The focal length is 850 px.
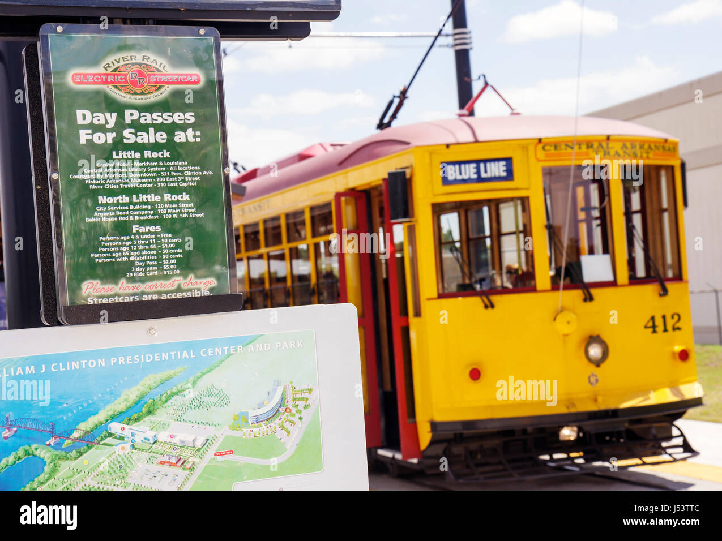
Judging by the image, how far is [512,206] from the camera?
6740 mm

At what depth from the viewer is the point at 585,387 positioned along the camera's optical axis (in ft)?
22.0

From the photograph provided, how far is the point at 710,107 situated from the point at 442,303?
1721 centimetres

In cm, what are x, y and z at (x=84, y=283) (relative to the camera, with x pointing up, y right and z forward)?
(-3, -68, 208)

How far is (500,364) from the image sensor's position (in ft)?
21.8

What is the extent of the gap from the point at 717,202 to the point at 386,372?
54.3 feet

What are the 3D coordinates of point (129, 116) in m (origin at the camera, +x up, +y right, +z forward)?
(0.38, -0.58, 2.13)

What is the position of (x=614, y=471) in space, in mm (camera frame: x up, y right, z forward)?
(-1817, 2285, 7687)

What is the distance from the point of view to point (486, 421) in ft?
21.5

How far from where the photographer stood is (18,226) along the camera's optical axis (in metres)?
2.58

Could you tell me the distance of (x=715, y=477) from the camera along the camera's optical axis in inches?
284

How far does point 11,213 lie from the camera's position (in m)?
2.57

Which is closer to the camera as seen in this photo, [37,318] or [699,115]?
[37,318]

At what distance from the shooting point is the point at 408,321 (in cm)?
695

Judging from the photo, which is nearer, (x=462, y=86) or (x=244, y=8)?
(x=244, y=8)

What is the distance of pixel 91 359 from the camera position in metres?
1.97

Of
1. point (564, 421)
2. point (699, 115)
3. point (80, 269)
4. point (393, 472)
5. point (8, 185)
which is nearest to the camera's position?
point (80, 269)

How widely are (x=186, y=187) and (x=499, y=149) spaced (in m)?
4.86

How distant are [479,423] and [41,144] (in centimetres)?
499

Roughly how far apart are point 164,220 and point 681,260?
5933 millimetres

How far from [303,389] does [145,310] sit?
0.44m

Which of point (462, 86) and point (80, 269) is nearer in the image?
point (80, 269)

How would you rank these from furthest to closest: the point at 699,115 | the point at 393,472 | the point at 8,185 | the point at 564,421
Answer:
the point at 699,115 > the point at 393,472 > the point at 564,421 > the point at 8,185
